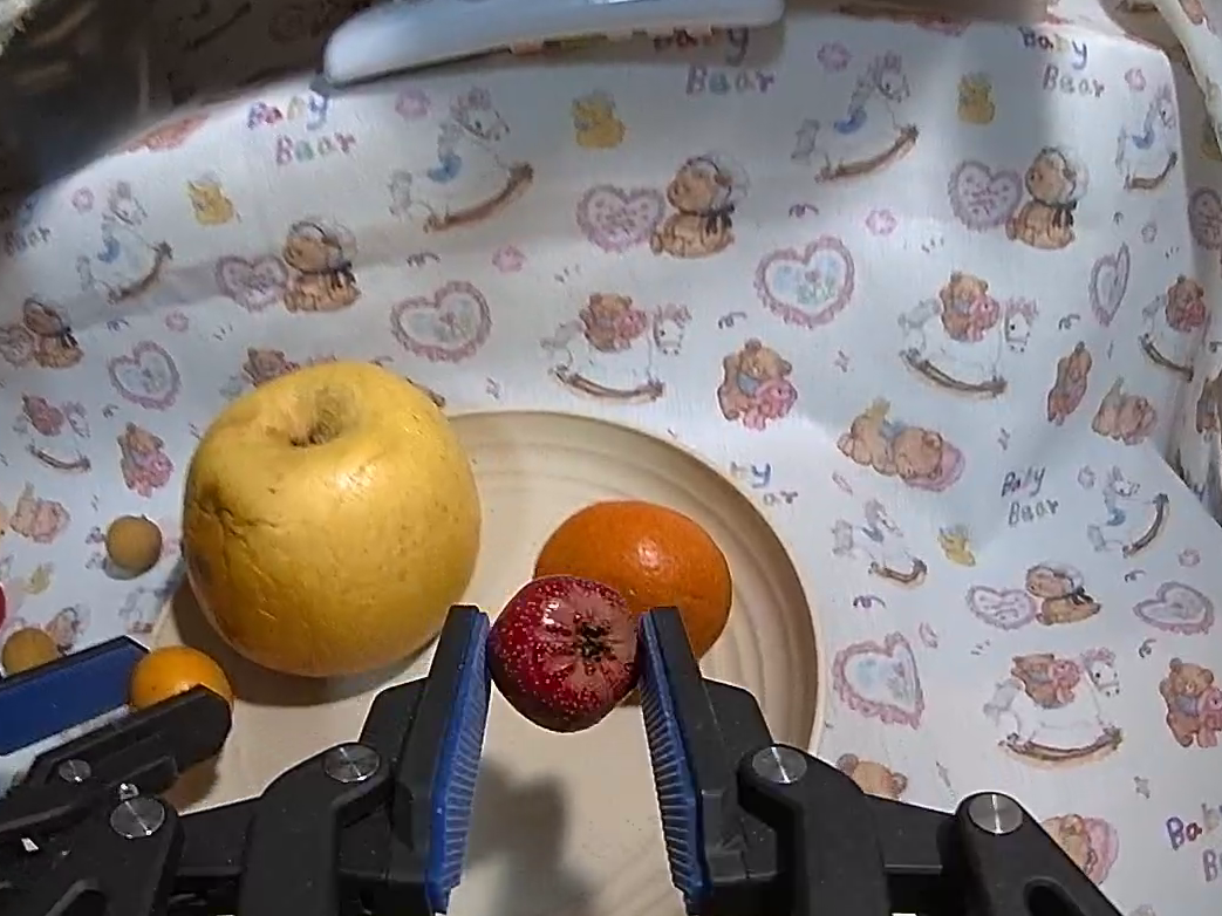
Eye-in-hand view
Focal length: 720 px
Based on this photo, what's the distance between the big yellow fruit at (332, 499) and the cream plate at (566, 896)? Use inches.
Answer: In the real scene, the big yellow fruit at (332, 499) and the cream plate at (566, 896) are separated by 4.4 inches, point to point.
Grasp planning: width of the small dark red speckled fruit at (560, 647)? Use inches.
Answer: The real-world width of the small dark red speckled fruit at (560, 647) is close to 1.0 inches.
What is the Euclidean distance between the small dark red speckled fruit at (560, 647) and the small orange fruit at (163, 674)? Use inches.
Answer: The 3D distance between the small dark red speckled fruit at (560, 647) and the small orange fruit at (163, 674) comes to 4.5 inches.
